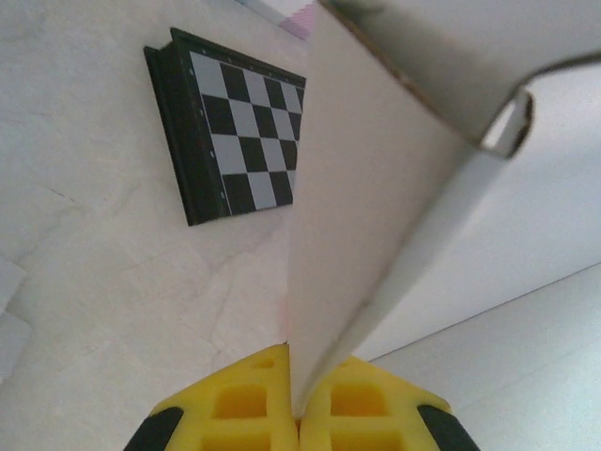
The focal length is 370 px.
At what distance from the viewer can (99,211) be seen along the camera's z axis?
28.5cm

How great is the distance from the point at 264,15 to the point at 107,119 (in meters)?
0.36

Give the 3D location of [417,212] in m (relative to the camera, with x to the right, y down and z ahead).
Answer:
(0.011, -0.001, 0.032)

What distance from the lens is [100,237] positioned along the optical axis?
28.2 cm

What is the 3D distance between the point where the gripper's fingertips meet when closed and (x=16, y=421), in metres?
0.22

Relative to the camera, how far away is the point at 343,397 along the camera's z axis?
0.235 ft

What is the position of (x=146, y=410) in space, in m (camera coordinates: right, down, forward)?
(-0.116, 0.143, 0.286)

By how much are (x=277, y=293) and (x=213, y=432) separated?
404 millimetres

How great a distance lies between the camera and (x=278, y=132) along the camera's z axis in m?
0.45

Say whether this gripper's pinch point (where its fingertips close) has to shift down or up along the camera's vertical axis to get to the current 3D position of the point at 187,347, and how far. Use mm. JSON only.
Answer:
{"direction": "down", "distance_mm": 73}

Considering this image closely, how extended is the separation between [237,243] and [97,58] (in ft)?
0.71

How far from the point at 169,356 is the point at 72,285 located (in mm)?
101

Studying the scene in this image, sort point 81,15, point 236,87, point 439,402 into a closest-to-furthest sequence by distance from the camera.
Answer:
point 439,402, point 81,15, point 236,87

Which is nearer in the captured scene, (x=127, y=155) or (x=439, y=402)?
(x=439, y=402)

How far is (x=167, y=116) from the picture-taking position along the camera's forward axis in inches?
13.81

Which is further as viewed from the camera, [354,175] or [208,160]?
[208,160]

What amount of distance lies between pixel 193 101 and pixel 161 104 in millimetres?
36

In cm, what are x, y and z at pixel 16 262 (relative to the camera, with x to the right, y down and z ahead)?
(-17.7, 2.3, 23.2)

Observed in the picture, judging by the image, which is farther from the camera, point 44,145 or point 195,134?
point 195,134

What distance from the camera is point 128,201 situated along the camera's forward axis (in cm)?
30.8

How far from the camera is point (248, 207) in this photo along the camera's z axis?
0.38 metres

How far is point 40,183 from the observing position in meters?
0.25

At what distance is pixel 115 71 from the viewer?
12.66 inches

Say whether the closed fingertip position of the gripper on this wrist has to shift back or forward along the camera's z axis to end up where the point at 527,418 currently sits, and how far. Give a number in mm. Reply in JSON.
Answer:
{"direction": "forward", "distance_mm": 94}

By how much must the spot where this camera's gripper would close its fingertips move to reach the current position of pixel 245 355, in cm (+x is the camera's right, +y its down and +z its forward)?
(-5.3, 10.1, 29.6)

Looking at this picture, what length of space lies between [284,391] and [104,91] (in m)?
0.32

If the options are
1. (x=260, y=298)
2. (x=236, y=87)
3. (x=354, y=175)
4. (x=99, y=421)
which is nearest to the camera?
(x=354, y=175)
